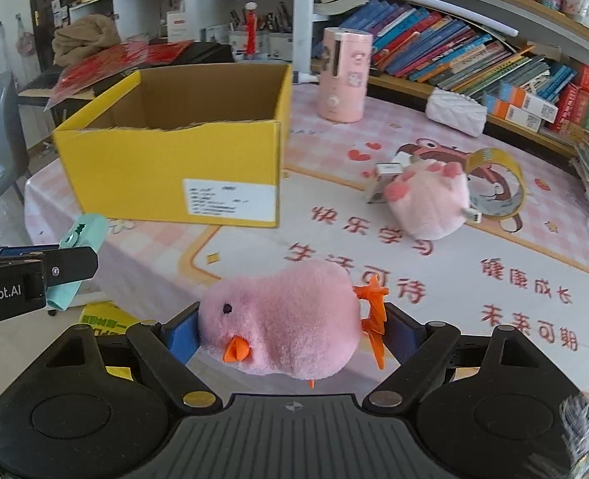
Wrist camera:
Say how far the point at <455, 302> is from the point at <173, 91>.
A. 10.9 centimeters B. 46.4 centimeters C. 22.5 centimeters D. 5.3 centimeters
B
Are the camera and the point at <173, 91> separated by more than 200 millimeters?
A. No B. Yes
B
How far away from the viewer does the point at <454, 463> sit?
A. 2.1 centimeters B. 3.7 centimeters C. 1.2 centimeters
B
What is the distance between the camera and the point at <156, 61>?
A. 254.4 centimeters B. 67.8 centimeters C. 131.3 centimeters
B
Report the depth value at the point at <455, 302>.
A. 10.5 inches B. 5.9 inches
A
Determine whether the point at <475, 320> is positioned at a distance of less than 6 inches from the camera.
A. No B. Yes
A
